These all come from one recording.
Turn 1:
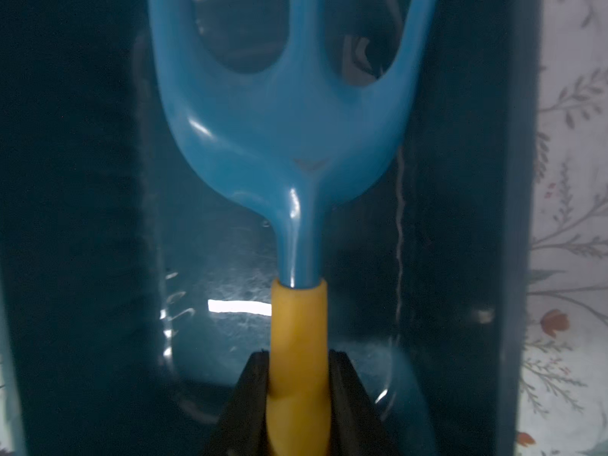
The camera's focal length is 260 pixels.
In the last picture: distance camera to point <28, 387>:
9 centimeters.
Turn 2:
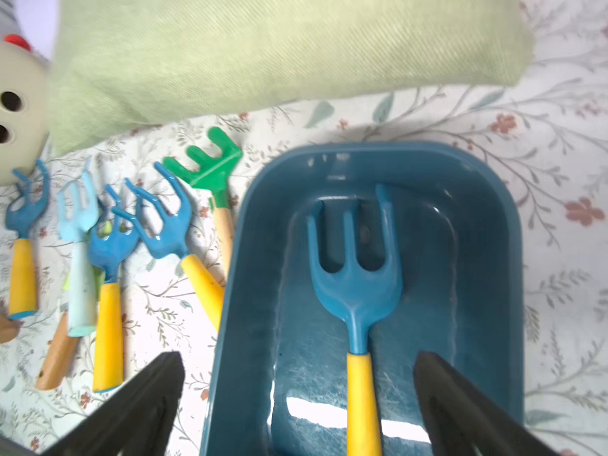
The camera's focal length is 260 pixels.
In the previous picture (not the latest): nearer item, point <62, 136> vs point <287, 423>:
Point <287, 423>.
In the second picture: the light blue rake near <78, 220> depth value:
32 centimeters.
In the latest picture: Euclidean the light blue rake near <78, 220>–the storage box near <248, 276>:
29 centimeters.
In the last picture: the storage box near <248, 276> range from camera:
19 centimeters.
